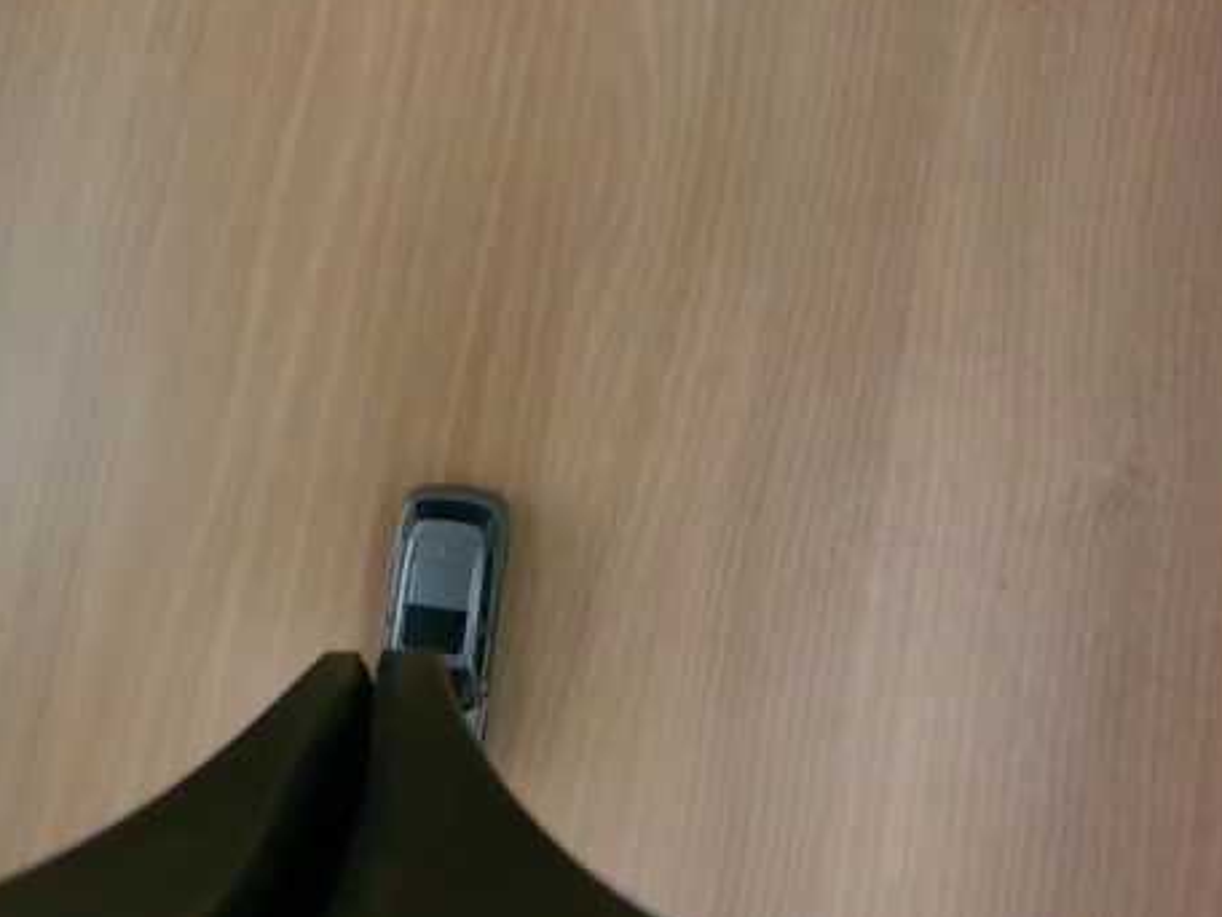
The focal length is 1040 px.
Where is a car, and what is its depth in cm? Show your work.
Position in the image: (454, 529)
Endpoints: (392, 602), (495, 616)
Size in pixels = sqrt((495 - 392)^2 + (616 - 602)^2) = 104 px
True size ≈ 2.3 cm
Distance = focal length * true size / size in pixels = 1040 * 2.3 / 104 = 23.0 cm
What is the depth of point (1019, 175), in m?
0.259
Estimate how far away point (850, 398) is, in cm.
25.6
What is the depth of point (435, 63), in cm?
26.1
